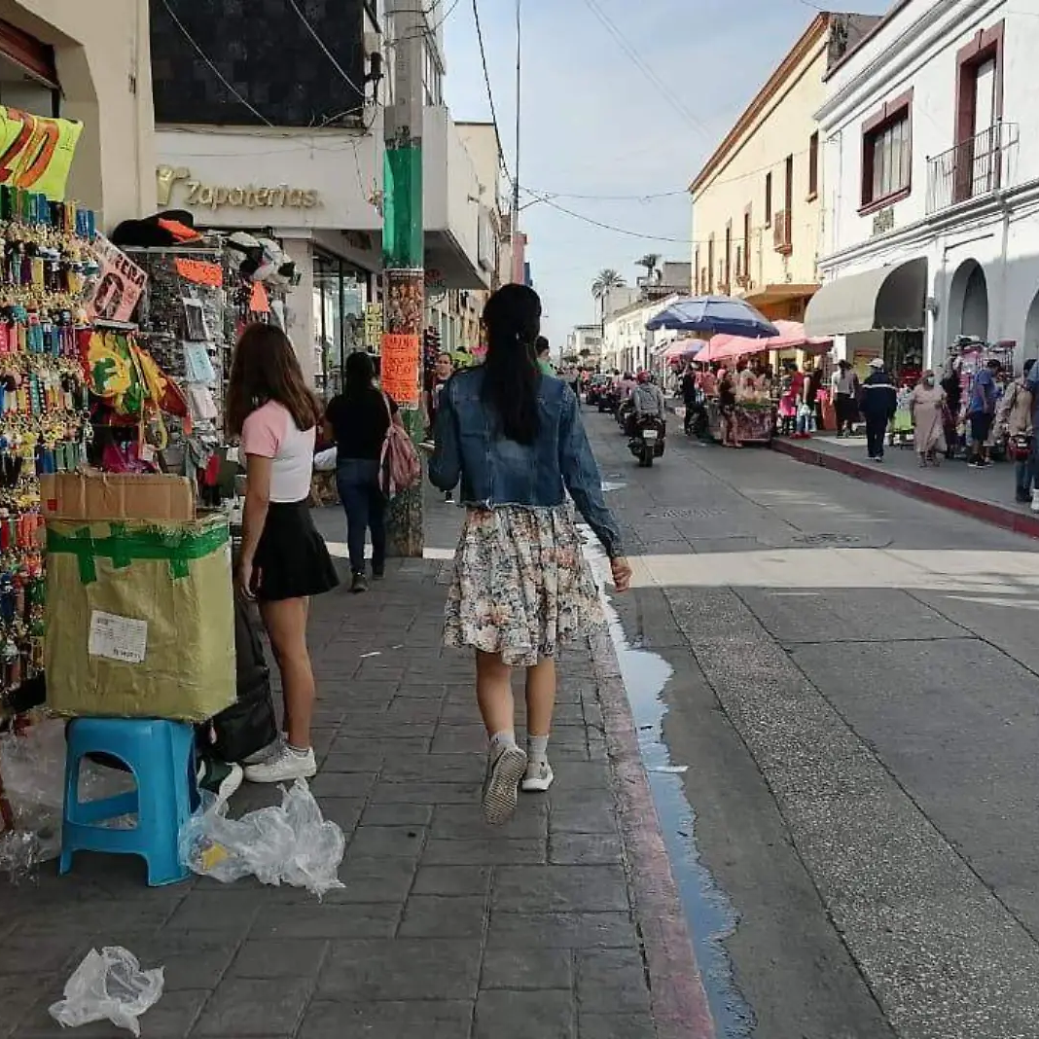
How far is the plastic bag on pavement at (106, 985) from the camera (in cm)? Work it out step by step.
Endpoints: (121, 946), (76, 1027)
Actual size: about 23.2 cm
Size in pixels = sqrt((121 - 76)^2 + (1027 - 946)^2) = 93 px
Focal length: about 1310 px
Distance from the camera = focal length * actual size / size in pixels = 1310 * 23.2 / 93 = 326.8 cm
